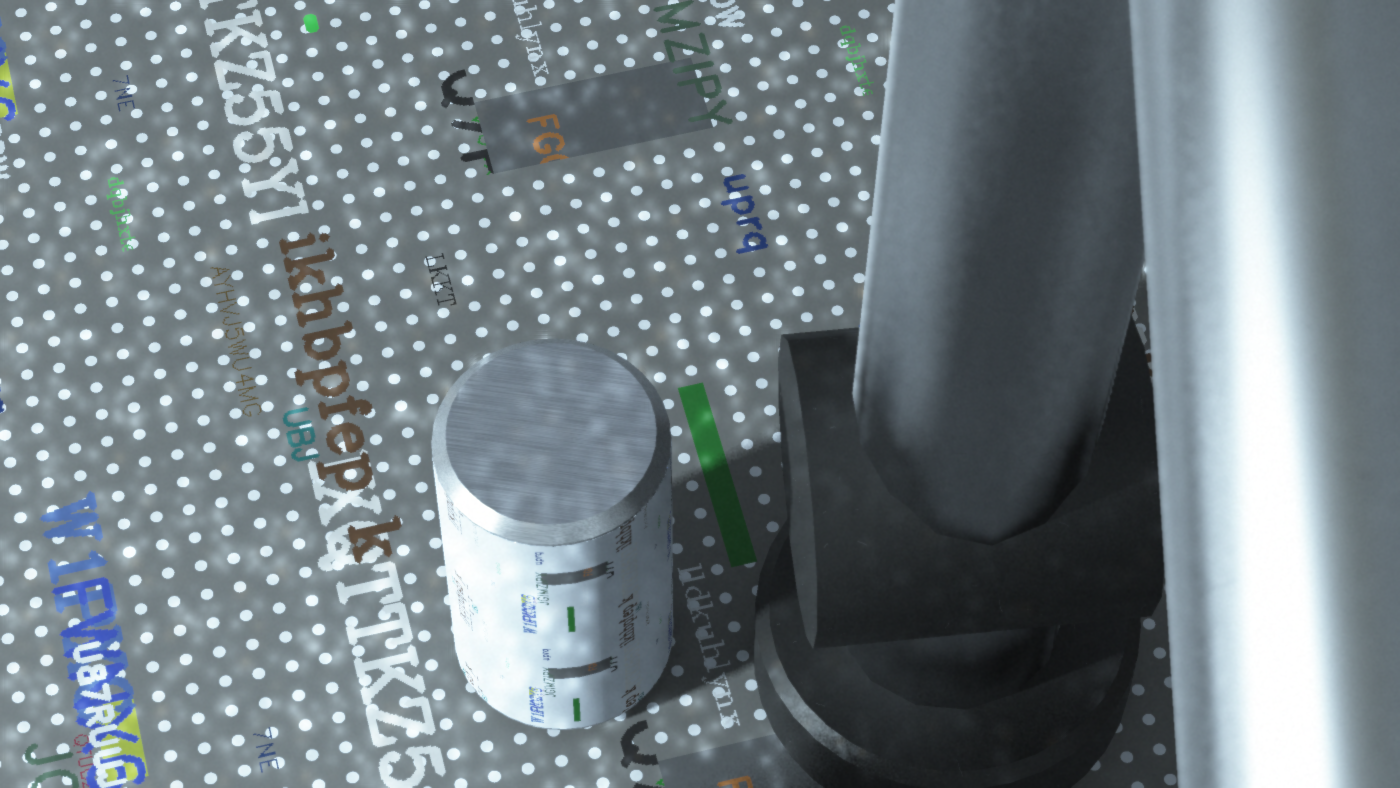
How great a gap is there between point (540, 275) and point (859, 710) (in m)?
0.202

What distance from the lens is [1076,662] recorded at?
3.428 ft

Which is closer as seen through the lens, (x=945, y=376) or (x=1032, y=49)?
(x=1032, y=49)

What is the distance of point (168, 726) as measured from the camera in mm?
1072

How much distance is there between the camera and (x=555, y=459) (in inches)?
38.56

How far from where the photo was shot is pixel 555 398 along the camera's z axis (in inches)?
38.95

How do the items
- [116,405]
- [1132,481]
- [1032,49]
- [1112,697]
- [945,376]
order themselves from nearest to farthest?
1. [1032,49]
2. [945,376]
3. [1132,481]
4. [1112,697]
5. [116,405]

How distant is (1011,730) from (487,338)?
224mm

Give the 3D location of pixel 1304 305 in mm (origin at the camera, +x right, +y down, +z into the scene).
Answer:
(73, -11, 431)

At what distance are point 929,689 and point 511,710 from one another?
0.127 meters

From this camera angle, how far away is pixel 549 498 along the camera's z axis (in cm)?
97.3

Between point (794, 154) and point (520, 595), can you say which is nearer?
point (520, 595)

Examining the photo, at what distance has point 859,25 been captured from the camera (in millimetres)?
1209

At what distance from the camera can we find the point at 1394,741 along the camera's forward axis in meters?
0.423

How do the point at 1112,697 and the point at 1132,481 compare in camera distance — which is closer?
the point at 1132,481

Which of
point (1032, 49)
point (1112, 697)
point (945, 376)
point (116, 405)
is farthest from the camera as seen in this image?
point (116, 405)

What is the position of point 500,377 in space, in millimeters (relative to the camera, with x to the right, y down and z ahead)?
(-55, -5, 993)

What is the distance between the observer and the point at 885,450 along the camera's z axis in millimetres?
928

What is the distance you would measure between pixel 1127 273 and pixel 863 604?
0.154 m

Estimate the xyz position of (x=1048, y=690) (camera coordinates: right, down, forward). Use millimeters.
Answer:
(101, 86, 1040)

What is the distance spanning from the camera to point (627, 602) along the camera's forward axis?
3.325 ft

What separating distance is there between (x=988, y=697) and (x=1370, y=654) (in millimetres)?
613

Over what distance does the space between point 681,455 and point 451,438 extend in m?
0.152
